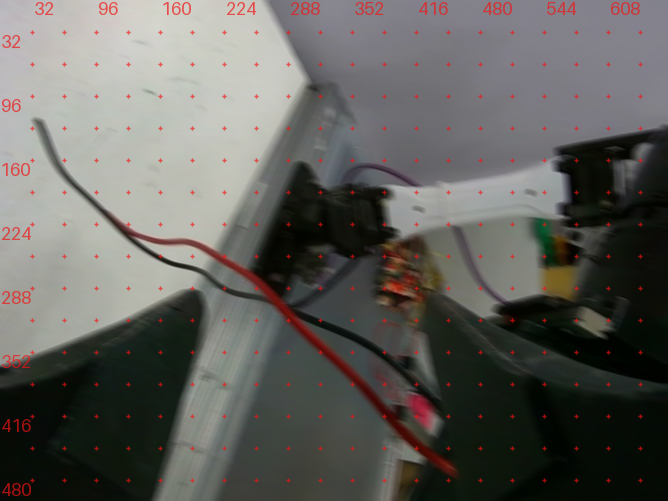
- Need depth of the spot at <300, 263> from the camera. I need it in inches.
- 22.6 inches.
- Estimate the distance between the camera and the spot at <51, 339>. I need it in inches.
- 11.7 inches.
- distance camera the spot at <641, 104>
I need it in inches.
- 24.0 inches.
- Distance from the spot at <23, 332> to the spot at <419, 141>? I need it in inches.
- 26.4 inches.
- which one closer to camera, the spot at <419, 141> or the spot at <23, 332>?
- The spot at <23, 332>.
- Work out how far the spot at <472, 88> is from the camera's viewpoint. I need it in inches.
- 25.5 inches.
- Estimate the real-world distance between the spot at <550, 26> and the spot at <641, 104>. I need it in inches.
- 7.8 inches.
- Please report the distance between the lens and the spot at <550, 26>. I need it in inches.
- 21.6 inches.
